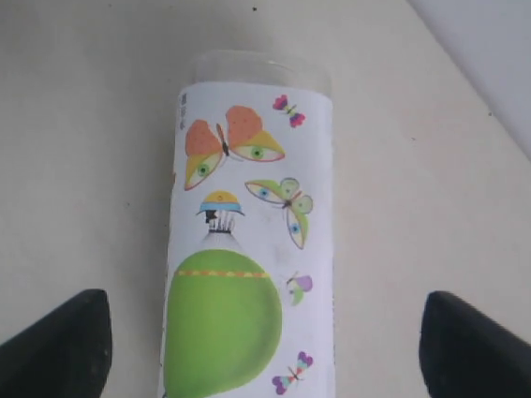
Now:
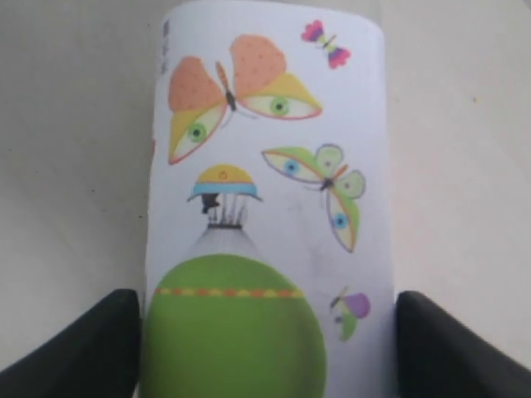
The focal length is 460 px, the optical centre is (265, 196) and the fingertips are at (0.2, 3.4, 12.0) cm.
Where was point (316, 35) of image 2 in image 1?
[282, 105]
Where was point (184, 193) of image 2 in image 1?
[194, 209]
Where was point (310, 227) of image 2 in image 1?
[277, 232]
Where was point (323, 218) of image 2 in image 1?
[284, 226]
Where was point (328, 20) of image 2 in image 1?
[291, 94]
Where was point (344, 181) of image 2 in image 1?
[298, 202]
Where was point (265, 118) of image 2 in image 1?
[248, 160]
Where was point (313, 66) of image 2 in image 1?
[280, 125]
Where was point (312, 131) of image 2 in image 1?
[278, 169]
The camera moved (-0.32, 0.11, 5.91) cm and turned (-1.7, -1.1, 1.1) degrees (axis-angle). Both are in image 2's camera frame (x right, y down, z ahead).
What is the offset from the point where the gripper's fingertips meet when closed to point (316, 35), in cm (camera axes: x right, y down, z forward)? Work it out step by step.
Match in image 1: (282, 105)
Lens distortion: small
Corrected for the turn = (282, 105) rotated by (1.7, 1.1, -1.1) degrees = (289, 90)
Parallax in y = 90 - 35 = 55 px
Pixels from centre = 90 - 196 = -106 px
Depth = (focal length · move down - pixels from centre · move ahead) / parallax = (460 · 0.11 - (-106) · 5.91) / 55 = (50.6 - (-626.46)) / 55 = 677.06 / 55 = 12.3 cm
Right of the camera = (x - centre x) · depth / focal length = (316 - 265) · 12.3 / 460 = 1.4 cm
Down from the camera = (y - centre y) · depth / focal length = (35 - 196) · 12.3 / 460 = -4.3 cm
Offset = (right, down, depth) - fingertips = (1.4, -4.3, 12.3) - (0.2, 3.4, 12.0) = (1.2, -7.7, 0.3) cm
Is that point where the fingertips would close? no
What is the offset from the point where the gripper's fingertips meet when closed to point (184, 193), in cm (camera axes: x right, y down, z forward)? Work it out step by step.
Match in image 1: (194, 209)
Lens distortion: small
Corrected for the turn = (194, 209) rotated by (1.7, 1.1, -1.1) degrees = (203, 197)
Parallax in x = 203 - 184 = 19 px
Pixels from centre = 203 - 265 = -62 px
Depth = (focal length · move right - pixels from centre · move ahead) / parallax = (460 · (-0.32) - (-62) · 5.91) / 19 = (-147.2 - (-366.42)) / 19 = 219.22 / 19 = 11.5 cm
Right of the camera = (x - centre x) · depth / focal length = (184 - 265) · 11.5 / 460 = -2.0 cm
Down from the camera = (y - centre y) · depth / focal length = (193 - 196) · 11.5 / 460 = -0.1 cm
Offset = (right, down, depth) - fingertips = (-2.0, -0.1, 11.5) - (0.2, 3.4, 12.0) = (-2.2, -3.5, -0.5) cm
Is that point where the fingertips would close? no
